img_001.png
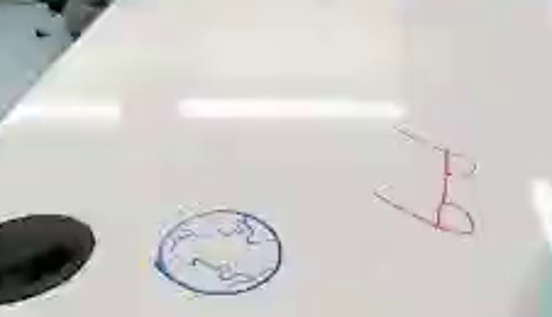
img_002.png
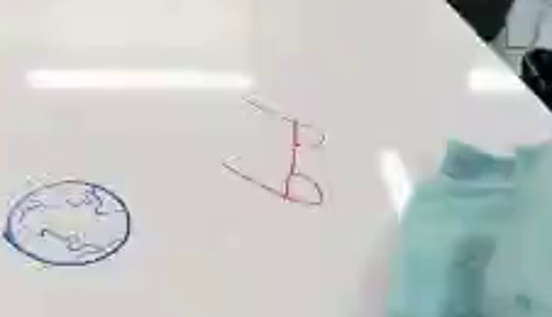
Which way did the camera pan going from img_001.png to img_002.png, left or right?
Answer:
right
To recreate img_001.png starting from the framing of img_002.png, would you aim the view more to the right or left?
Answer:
left
